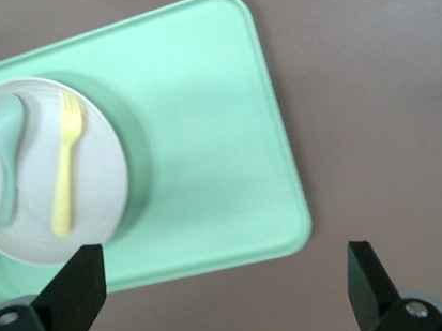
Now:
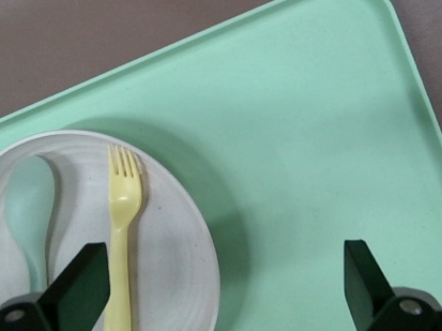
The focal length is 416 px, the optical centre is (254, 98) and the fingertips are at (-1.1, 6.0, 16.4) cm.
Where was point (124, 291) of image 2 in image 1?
[67, 189]
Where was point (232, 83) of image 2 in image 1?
[147, 55]
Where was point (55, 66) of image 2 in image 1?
[29, 33]
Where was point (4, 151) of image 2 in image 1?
out of view
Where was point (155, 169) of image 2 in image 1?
[92, 110]
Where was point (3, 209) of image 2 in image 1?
out of view
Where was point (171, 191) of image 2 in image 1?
[102, 125]
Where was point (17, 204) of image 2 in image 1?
out of view
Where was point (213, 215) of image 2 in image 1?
[130, 143]
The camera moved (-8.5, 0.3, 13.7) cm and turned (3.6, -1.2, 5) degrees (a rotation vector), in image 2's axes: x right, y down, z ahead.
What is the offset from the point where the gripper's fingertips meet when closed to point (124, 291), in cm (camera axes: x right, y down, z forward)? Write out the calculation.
Match in image 1: (67, 189)
Lens distortion: small
Without the rotation = (67, 189) rotated by (-3.6, 1.2, -5) degrees = (84, 232)
Disparity in y = 232 - 291 = -59 px
Pixels from centre = 232 - 98 = 134 px
Depth = (focal length · move down - pixels from centre · move ahead) / disparity = (416 · 0.3 - 134 · 13.7) / (-59) = (124.8 - 1835.8) / (-59) = -1711 / (-59) = 29.0 cm
Right of the camera ≈ -9.1 cm
Down from the camera ≈ 13.6 cm
From the fingertips = (right, down, depth) - fingertips = (-9.1, 13.6, 29.0) - (-1.1, 6.0, 16.4) = (-8.0, 7.6, 12.6) cm
If I closed now, would that point be between the fingertips? no
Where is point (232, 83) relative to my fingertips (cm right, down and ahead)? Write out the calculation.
Match in image 1: (147, 55)
Lens distortion: small
Without the rotation = (147, 55) rotated by (-3.6, 1.2, -5) degrees = (154, 90)
Disparity in x = 154 - 232 = -78 px
Pixels from centre = 154 - 254 = -100 px
Depth = (focal length · move right - pixels from centre · move ahead) / disparity = (416 · (-8.5) - (-100) · 13.7) / (-78) = (-3536 - (-1370)) / (-78) = -2166 / (-78) = 27.8 cm
Right of the camera = (x - centre x) · depth / focal length = (232 - 254) · 27.8 / 416 = -1.5 cm
Down from the camera = (y - centre y) · depth / focal length = (83 - 98) · 27.8 / 416 = -1.0 cm
From the fingertips = (right, down, depth) - fingertips = (-1.5, -1.0, 27.8) - (-1.1, 6.0, 16.4) = (-0.4, -7.0, 11.4) cm
If I closed now, would that point be between the fingertips? no
